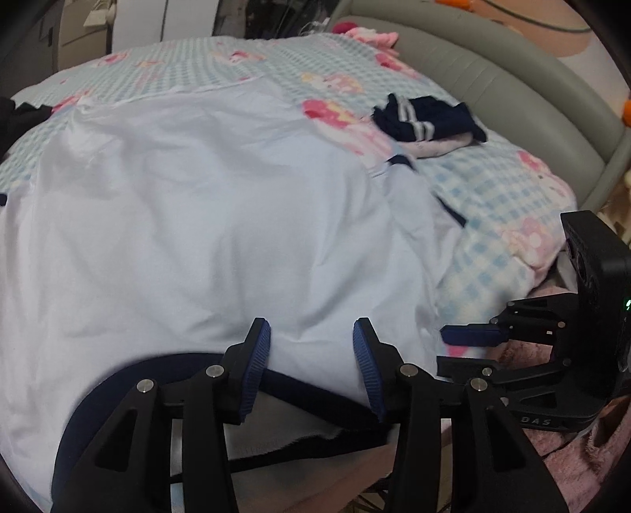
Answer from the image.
Which of the spot at pixel (352, 430) and the spot at pixel (256, 180) is at the greater distance from the camera?
Answer: The spot at pixel (256, 180) is the more distant one.
Work out whether the spot at pixel (341, 308) or the spot at pixel (451, 299) is the more distant one.
Answer: Looks like the spot at pixel (451, 299).
Give me the direct distance from the spot at pixel (341, 308) to the spot at pixel (256, 410).
Answer: The distance is about 7.1 centimetres.
